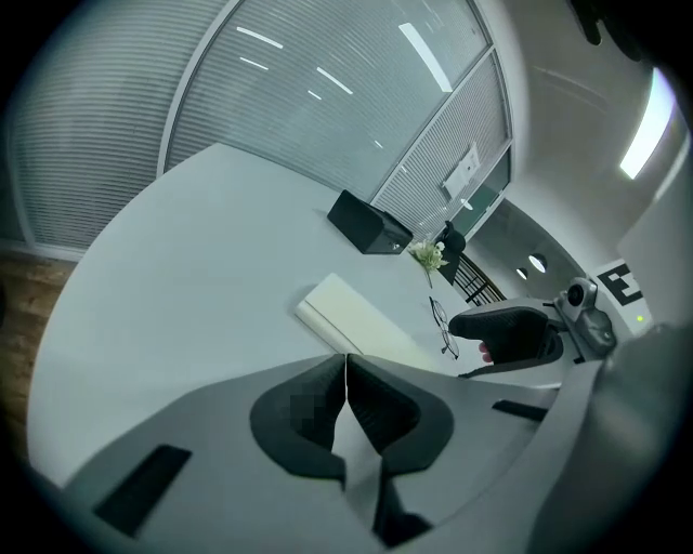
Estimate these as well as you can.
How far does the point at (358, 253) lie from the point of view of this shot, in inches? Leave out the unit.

13

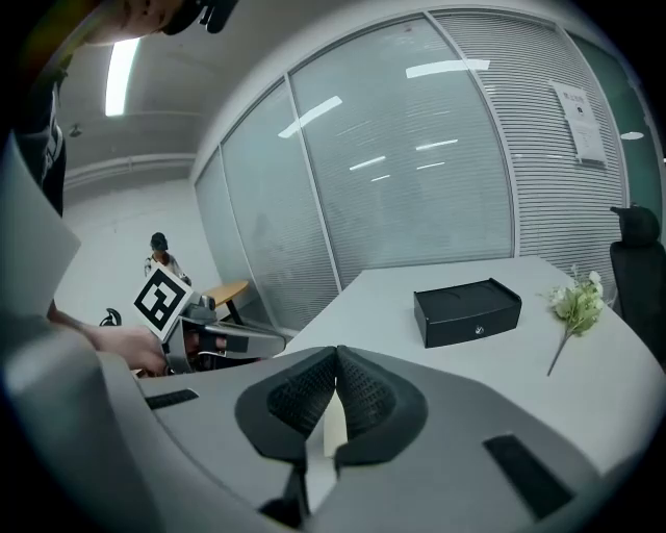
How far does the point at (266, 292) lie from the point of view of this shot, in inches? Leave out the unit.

66

